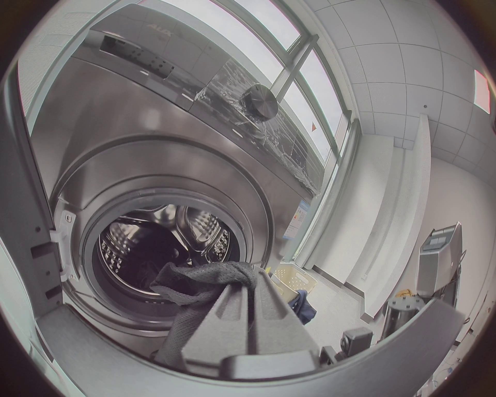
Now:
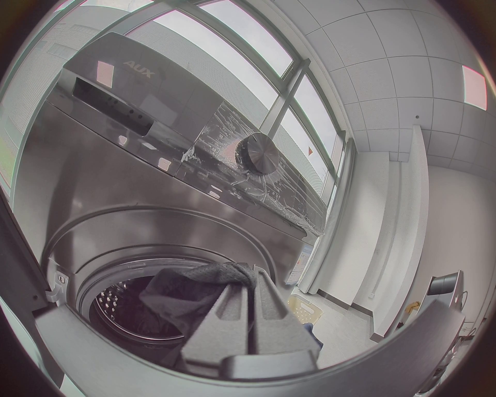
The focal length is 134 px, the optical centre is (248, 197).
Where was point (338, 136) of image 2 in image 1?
[344, 115]
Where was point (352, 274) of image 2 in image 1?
[347, 253]
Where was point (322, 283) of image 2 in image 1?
[317, 259]
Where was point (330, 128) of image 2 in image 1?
[336, 108]
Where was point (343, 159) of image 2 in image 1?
[347, 139]
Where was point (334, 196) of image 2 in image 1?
[335, 174]
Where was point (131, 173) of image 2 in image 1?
[150, 107]
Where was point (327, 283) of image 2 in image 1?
[323, 260]
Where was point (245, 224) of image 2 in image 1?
[247, 164]
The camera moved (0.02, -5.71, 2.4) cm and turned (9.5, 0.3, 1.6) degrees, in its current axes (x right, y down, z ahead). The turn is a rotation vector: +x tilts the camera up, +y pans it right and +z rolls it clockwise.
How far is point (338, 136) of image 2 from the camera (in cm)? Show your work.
Match in image 1: (344, 115)
Lens distortion: too large to triangulate
Estimated depth ~ 207.9 cm
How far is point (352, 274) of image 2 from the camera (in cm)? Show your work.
Match in image 1: (347, 253)
Lens distortion: too large to triangulate
Estimated depth ~ 155.2 cm
